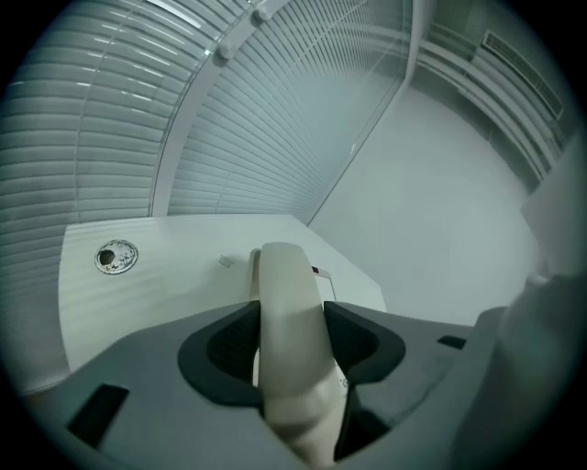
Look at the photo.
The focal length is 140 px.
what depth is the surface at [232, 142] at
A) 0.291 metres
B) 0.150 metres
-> A)
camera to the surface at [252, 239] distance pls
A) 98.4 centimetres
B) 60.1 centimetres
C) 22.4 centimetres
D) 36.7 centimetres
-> D)
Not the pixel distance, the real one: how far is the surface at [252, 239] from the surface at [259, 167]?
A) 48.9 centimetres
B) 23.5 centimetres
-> B)
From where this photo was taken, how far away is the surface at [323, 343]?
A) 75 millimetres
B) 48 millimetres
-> A)
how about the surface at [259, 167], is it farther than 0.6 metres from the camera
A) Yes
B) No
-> B)
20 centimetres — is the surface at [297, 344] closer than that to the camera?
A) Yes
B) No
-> A)
